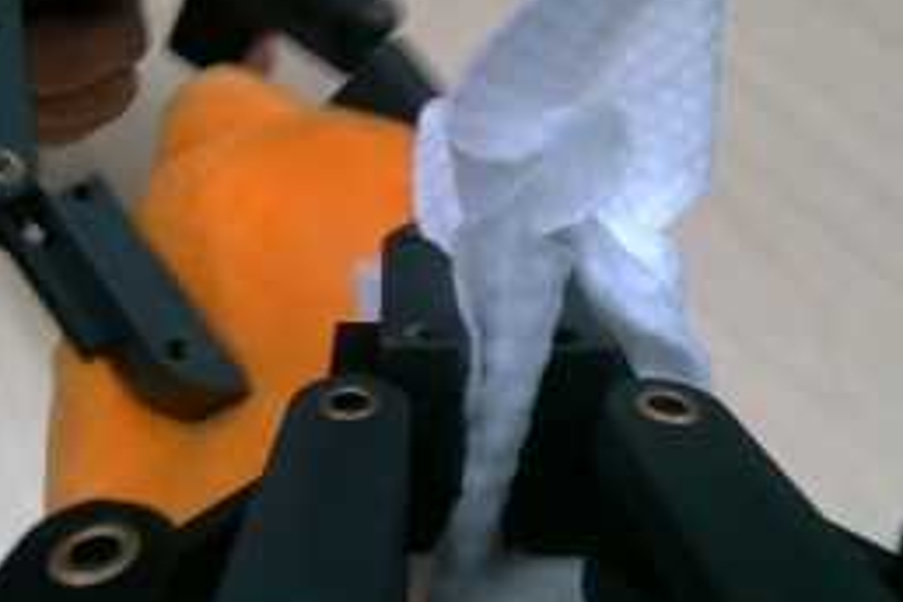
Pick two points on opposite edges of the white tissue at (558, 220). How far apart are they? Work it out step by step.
Physical size: about 3.3 cm
Opposite edges: (416, 211), (664, 228)
Size in the image = sqrt((664 - 416)^2 + (228 - 211)^2) = 249 px
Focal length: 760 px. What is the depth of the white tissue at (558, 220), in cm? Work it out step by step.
Distance from the camera = focal length * physical size / size in the image = 760 * 3.3 / 249 = 10.1 cm
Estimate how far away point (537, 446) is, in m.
0.079
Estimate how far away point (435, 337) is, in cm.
7.6
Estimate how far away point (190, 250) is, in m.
0.123
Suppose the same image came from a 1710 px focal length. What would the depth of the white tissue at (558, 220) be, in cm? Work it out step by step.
Distance from the camera = focal length * physical size / size in the image = 1710 * 3.3 / 249 = 22.7 cm
